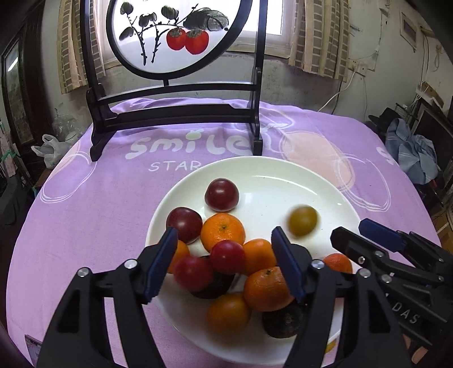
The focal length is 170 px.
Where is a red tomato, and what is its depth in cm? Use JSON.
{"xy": [227, 257], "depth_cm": 12.4}
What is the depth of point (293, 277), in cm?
7.3
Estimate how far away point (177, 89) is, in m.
0.278
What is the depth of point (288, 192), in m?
0.233
